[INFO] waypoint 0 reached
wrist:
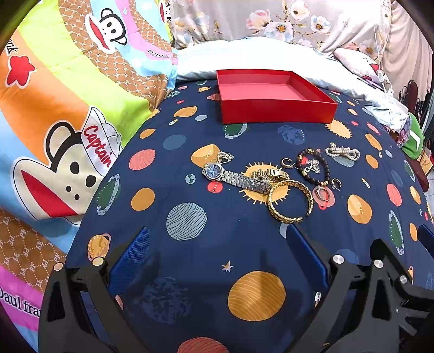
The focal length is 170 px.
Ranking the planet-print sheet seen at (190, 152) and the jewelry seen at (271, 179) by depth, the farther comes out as the planet-print sheet.
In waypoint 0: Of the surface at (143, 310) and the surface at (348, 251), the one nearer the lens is the surface at (143, 310).
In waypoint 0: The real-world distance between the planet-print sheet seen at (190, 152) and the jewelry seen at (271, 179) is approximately 5.0 in.
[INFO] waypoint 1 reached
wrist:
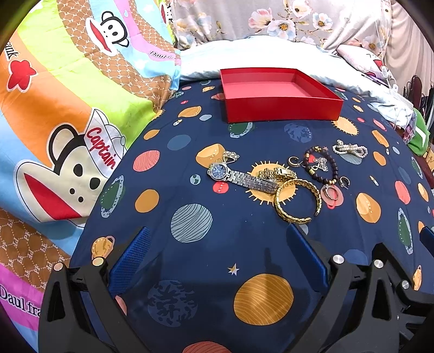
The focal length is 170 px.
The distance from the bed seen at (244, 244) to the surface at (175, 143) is 7.6 in.
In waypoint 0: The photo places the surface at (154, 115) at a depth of 13.8 in.
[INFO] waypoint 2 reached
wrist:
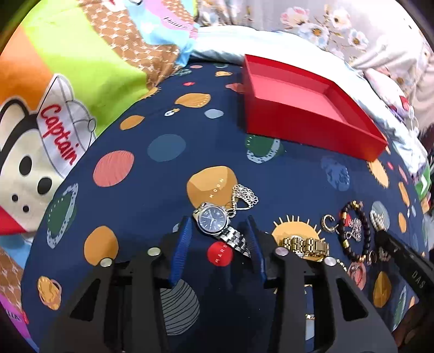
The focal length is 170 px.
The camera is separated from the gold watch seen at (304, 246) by 4.4 in.
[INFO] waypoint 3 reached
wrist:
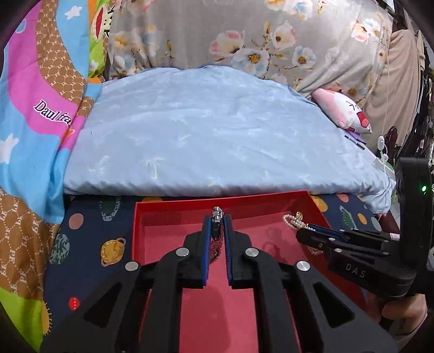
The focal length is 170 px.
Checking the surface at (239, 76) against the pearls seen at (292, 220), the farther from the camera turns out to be the surface at (239, 76).
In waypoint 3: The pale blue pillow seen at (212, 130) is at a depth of 13.3 in.
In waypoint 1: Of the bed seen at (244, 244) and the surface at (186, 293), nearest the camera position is the surface at (186, 293).
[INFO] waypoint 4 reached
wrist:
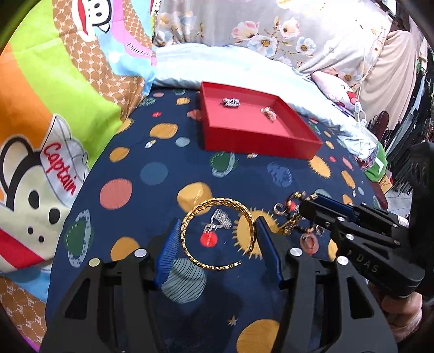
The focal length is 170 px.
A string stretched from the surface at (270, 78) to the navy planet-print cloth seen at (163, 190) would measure 29.3 in.
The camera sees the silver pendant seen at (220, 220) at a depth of 7.9 in.
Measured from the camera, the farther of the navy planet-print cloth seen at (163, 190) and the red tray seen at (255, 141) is the red tray.
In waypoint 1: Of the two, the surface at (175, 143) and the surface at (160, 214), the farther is the surface at (175, 143).
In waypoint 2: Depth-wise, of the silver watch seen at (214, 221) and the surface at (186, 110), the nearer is the silver watch seen at (214, 221).
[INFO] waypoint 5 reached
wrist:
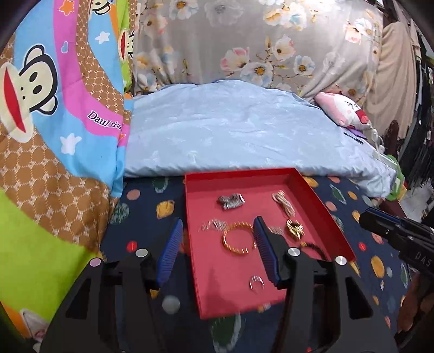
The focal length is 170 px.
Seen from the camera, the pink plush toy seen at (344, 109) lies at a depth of 29.7 in.
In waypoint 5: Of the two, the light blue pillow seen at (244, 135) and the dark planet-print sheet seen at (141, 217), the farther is the light blue pillow.
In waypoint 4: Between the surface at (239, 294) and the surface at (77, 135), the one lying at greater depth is the surface at (77, 135).
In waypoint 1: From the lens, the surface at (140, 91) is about 14.0 in away.
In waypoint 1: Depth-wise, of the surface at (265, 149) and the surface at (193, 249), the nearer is the surface at (193, 249).
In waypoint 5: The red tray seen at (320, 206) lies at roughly 10.4 in from the camera.
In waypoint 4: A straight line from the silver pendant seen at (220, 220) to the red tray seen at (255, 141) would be 5.8 in long.
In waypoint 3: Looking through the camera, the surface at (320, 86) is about 32.3 in away.
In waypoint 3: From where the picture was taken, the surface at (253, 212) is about 9.0 in away.
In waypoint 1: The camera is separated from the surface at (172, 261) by 5.8 in.
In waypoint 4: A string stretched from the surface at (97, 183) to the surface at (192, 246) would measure 6.2 in.
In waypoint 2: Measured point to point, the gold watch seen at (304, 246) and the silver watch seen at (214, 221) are 3.0 in apart.
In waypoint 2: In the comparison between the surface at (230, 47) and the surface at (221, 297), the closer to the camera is the surface at (221, 297).
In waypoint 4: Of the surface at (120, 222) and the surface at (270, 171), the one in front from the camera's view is the surface at (120, 222).
